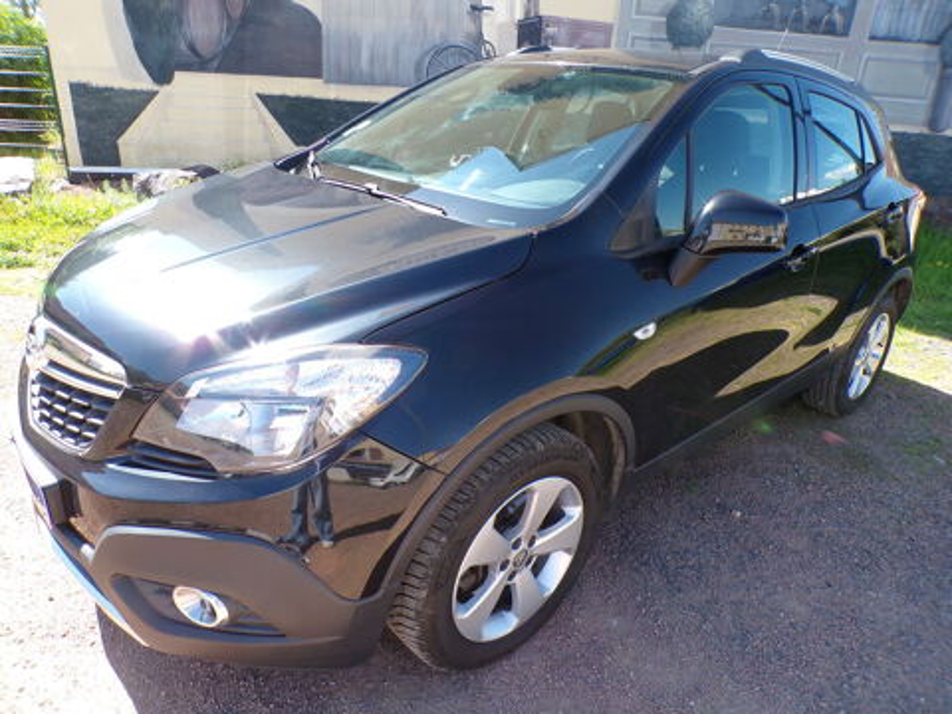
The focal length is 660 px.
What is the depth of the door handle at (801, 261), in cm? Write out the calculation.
Opposite edges: (785, 264), (818, 251)
Actual span ≈ 12.4 cm
Span in pixels = √((818 - 785)² + (264 - 251)²) = 35 px
Depth = focal length · actual span / span in pixels = 660 · 12.4 / 35 = 233.8 cm
